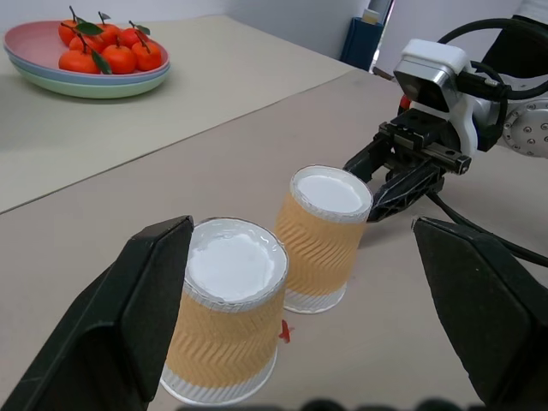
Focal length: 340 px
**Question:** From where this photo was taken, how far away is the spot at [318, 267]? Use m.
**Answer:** Close to 0.219 m.

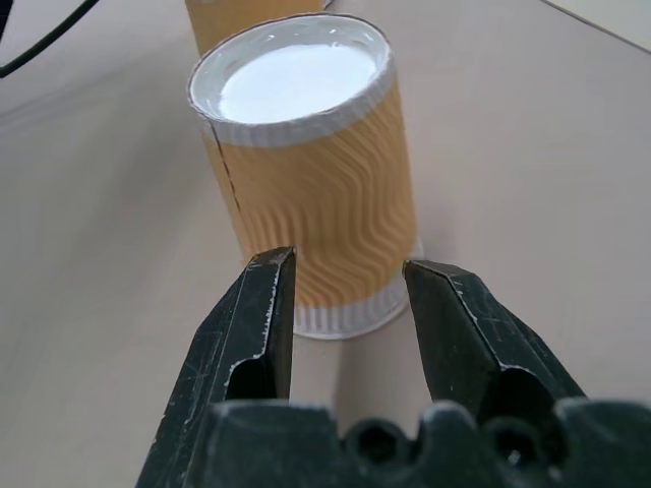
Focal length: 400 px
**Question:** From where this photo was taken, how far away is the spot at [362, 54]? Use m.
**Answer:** Close to 0.108 m.

